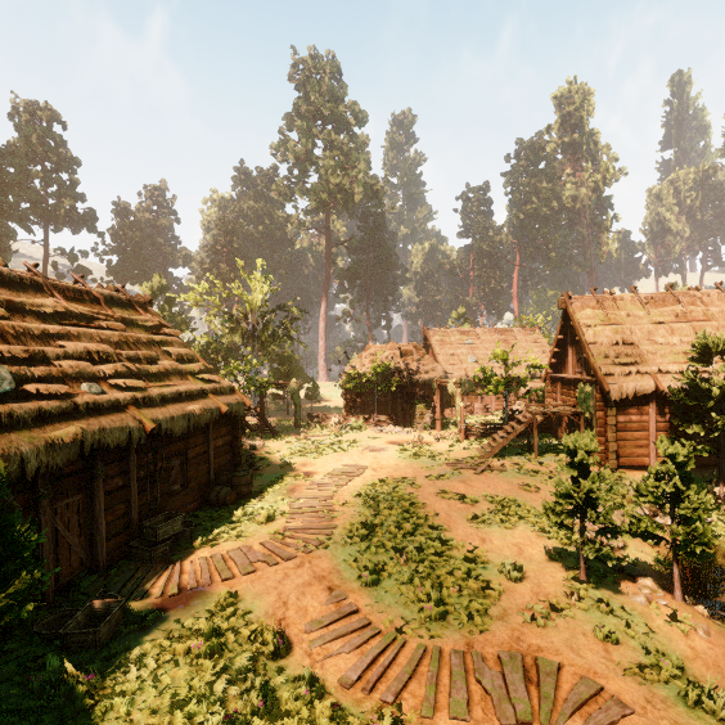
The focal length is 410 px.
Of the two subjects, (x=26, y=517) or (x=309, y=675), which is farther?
(x=26, y=517)

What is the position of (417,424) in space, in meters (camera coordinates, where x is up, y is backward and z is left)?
(-4.38, -28.56, -3.88)

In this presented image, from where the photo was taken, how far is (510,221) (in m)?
76.6

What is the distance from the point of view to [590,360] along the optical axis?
59.2 ft

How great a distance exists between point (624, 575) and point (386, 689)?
736 cm

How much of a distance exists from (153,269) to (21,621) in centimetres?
6286

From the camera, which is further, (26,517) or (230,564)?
(230,564)

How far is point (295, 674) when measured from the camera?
6947 millimetres

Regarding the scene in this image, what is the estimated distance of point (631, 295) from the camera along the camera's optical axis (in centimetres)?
2034

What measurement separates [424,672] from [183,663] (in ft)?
13.4

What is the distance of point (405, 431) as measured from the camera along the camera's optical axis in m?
27.1

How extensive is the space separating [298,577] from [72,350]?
835cm

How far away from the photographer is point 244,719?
5777 mm

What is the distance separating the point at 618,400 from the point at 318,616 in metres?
15.2

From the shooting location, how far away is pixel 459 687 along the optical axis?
6562 mm

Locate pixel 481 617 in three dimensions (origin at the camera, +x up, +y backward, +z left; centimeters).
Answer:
(-539, -847, -252)

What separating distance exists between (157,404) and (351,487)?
7.67 metres

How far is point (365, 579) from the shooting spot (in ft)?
31.2

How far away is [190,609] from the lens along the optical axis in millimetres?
8329

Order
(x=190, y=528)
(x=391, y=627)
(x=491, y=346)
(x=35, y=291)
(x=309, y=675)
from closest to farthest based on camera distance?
(x=309, y=675)
(x=391, y=627)
(x=190, y=528)
(x=35, y=291)
(x=491, y=346)

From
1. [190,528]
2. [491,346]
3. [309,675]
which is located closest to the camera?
[309,675]

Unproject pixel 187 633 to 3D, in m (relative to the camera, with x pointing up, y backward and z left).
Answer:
(-4.91, -7.48, 3.17)

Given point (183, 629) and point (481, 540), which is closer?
point (183, 629)
